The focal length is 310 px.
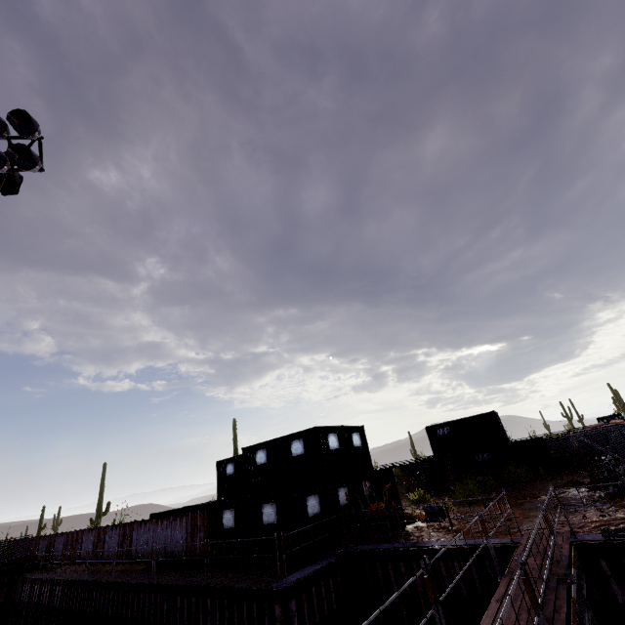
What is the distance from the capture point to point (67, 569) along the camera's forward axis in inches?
894

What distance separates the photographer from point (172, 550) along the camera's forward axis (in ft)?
56.6

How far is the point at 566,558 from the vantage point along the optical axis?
26.0 feet

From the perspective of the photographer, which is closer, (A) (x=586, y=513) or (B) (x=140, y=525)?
(A) (x=586, y=513)

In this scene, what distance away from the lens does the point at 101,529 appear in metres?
22.7

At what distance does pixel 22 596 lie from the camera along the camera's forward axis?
22.2m

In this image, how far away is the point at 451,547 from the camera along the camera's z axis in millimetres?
10844

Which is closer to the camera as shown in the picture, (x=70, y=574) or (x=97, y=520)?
(x=70, y=574)

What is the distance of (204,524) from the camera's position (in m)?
16.2

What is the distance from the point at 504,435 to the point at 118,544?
1160 inches

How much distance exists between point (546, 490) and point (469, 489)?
4140 millimetres

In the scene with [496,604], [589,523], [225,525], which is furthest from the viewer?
[225,525]

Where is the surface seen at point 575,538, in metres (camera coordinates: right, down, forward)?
(7.78, 6.69, 9.24)

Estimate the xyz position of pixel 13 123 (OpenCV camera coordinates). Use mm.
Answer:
(-6899, -4356, 7203)

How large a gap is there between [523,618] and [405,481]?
28.1 metres

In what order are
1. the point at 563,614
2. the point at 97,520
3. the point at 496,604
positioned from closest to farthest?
the point at 563,614 → the point at 496,604 → the point at 97,520

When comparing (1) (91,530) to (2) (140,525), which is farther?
(1) (91,530)

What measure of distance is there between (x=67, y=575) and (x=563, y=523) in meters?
28.1

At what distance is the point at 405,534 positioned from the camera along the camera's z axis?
1361cm

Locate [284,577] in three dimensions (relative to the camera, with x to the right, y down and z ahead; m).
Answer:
(-0.98, 9.37, 11.04)

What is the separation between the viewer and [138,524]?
19938 millimetres

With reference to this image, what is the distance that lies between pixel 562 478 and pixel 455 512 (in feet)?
34.3

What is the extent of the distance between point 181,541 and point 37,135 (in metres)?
19.2
